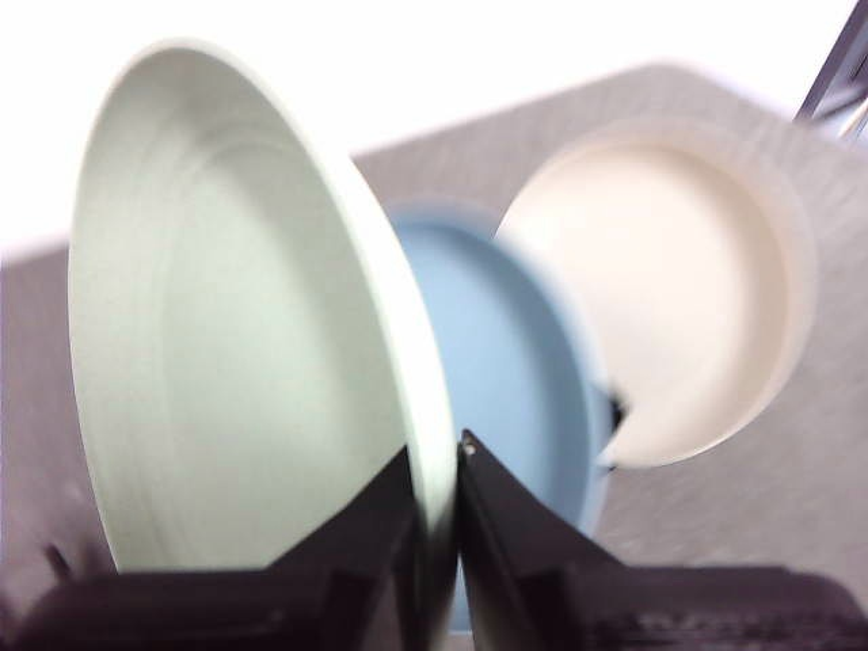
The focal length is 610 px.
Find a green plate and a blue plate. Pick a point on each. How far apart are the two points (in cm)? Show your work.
Green plate: at (232, 353), depth ≈ 18.9 cm
Blue plate: at (502, 341), depth ≈ 29.0 cm
Difference across the image ≈ 9.2 cm
Depth difference = 29.0 − 18.9 = 10.1 cm
Distance = √(difference across the image² + depth difference²) = √(9.2² + 10.1²) = 13.7 cm
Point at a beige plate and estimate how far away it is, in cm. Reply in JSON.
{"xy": [665, 300], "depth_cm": 38.5}
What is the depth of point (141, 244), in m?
0.202
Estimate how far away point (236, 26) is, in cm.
49.5
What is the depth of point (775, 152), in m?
0.721
